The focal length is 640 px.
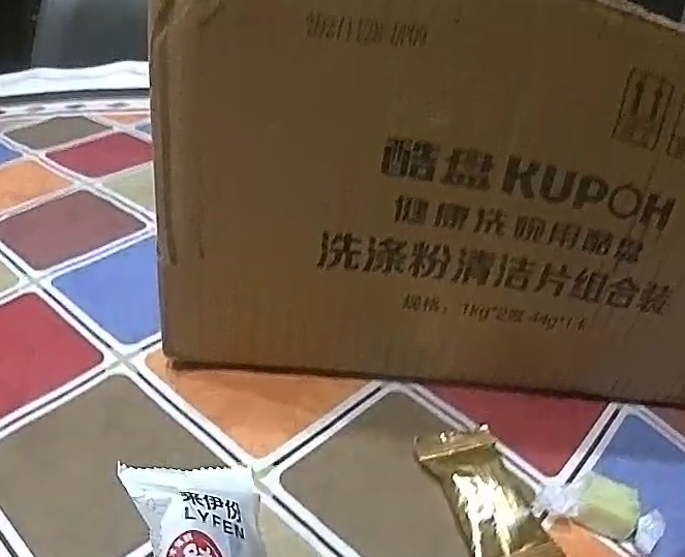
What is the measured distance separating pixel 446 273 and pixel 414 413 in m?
0.05

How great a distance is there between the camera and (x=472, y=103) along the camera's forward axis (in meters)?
0.18

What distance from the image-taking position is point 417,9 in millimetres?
163

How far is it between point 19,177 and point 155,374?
222 mm

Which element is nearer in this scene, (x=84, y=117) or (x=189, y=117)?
(x=189, y=117)

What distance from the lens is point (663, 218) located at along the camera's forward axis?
20.1 cm

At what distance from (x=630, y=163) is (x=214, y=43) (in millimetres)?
130

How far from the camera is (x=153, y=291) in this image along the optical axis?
0.27 metres

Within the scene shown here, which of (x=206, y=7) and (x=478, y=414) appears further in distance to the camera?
(x=478, y=414)

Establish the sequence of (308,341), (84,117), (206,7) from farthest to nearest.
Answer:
1. (84,117)
2. (308,341)
3. (206,7)

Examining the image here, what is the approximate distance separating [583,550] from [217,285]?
0.491ft

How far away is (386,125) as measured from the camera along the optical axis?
0.596ft

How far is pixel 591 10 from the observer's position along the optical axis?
0.16m

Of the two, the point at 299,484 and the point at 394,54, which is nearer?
the point at 394,54

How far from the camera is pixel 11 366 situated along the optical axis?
22.0 cm

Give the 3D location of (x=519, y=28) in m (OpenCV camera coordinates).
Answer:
(0.052, -0.072, 0.167)

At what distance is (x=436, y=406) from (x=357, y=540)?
7.0cm

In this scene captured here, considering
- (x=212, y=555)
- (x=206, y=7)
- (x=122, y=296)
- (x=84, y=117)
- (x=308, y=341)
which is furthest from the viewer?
(x=84, y=117)

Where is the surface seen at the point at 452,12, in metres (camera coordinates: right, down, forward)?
(0.032, -0.074, 0.164)

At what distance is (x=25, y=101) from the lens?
1.695ft

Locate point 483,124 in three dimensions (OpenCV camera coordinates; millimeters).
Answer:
(42, -47, 182)

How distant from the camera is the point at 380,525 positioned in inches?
7.23

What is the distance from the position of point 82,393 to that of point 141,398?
2.3 centimetres
